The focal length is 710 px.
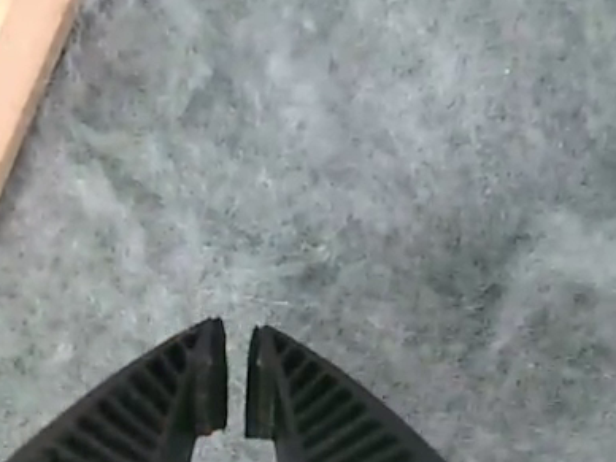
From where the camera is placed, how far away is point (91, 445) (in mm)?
97

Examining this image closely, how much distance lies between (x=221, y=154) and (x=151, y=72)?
0.074 ft

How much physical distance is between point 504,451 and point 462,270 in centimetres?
4.2

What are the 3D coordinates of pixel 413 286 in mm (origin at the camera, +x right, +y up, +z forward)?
(23, -12, 159)

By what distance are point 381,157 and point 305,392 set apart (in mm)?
62

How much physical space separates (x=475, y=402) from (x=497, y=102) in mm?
67

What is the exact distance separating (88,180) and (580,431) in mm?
123

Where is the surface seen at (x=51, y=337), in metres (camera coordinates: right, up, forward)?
(-0.055, -0.023, 0.151)

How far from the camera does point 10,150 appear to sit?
0.14 metres

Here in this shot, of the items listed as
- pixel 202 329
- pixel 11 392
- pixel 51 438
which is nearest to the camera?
pixel 51 438

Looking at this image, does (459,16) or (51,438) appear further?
(459,16)

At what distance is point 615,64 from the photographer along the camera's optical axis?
0.16 metres

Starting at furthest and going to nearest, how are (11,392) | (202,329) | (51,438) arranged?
(11,392) > (202,329) > (51,438)

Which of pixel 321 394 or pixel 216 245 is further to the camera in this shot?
pixel 216 245

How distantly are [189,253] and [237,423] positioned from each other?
0.04m

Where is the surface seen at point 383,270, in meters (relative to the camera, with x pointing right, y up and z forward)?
(0.017, -0.009, 0.158)

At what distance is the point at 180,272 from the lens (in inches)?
6.03

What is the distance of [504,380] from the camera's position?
16.2 centimetres

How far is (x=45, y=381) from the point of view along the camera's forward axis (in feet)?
0.50

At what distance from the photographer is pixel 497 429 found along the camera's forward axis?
6.42 inches

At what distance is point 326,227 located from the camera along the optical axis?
15.6cm

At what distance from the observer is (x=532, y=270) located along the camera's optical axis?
0.530 feet
